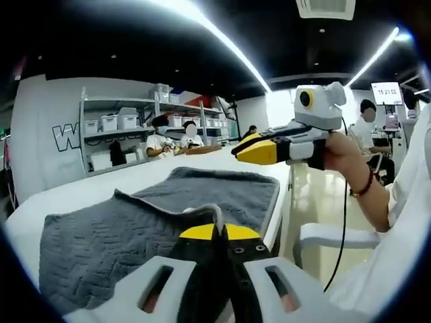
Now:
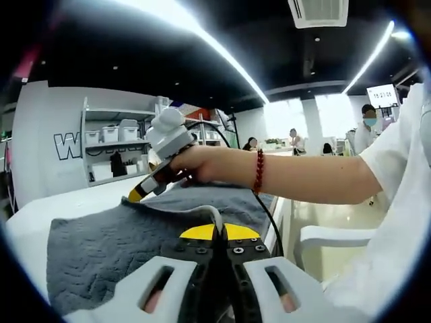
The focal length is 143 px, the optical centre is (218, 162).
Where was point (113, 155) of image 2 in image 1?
[112, 144]
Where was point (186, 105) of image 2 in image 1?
[186, 92]
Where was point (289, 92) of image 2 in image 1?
[291, 81]
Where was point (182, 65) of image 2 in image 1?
[183, 52]
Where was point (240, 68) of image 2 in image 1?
[242, 56]
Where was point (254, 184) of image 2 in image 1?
moved
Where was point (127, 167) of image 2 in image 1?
[126, 155]
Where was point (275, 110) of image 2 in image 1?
[277, 98]
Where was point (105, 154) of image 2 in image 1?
[104, 143]
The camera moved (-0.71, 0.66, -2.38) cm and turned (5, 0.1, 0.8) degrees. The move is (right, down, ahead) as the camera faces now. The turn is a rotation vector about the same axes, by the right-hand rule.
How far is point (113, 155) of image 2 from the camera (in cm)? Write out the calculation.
Match in image 1: (112, 144)
Lens distortion: too large to triangulate
Depth ≈ 210.0 cm
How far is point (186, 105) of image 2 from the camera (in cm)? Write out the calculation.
Match in image 1: (186, 92)
Lens distortion: too large to triangulate
Depth ≈ 404.7 cm
